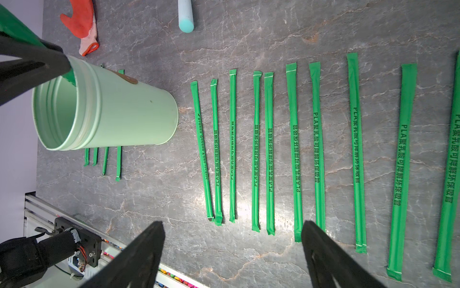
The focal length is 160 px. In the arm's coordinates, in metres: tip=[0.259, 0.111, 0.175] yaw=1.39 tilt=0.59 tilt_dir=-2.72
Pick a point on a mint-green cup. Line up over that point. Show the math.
Mint-green cup: at (109, 112)
Going straight down, the gripper lands at: (269, 178)
Offset right in the picture: about -0.177 m
Offset up in the picture: about 0.083 m
Picture right, in the arm's axes = (cos(yaw), sin(yaw)) = (cos(1.39), sin(1.39)) = (0.180, 0.984)
Picture up, in the arm's axes = (-sin(yaw), cos(yaw)) = (-0.984, 0.180)
Move = offset right * picture right + offset up * picture up = -0.177 * (0.180, 0.984) + 0.083 * (-0.984, 0.180) = (-0.114, -0.159) m
Goal = tip + move = (0.259, 0.111) + (-0.114, -0.159) = (0.145, -0.048) m
Length of the move = sqrt((-0.114)^2 + (-0.159)^2) = 0.196 m
Lined up before moving (within 0.02 m)? 0.196 >= 0.02, so no
